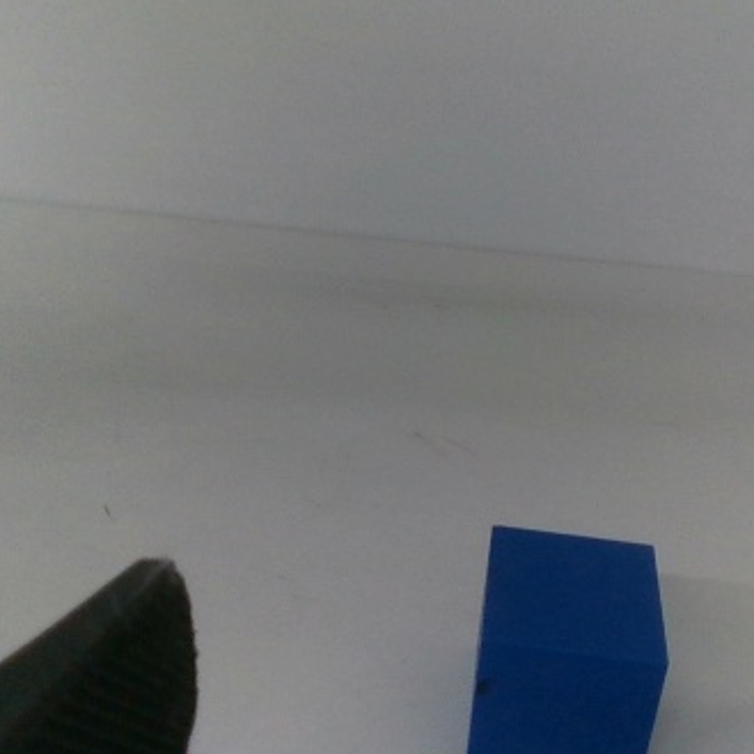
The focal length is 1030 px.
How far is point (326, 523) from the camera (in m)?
0.38
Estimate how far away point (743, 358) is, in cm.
54.3
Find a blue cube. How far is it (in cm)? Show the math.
Pixel: (571, 642)
Edges: (480, 644), (667, 665)
Apparent size = sqrt((667 - 480)^2 + (665 - 644)^2) = 188 px
Actual size ≈ 4.7 cm
Distance from the camera = focal length * actual size / apparent size = 1030 * 4.7 / 188 = 25.8 cm
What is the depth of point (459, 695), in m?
0.31
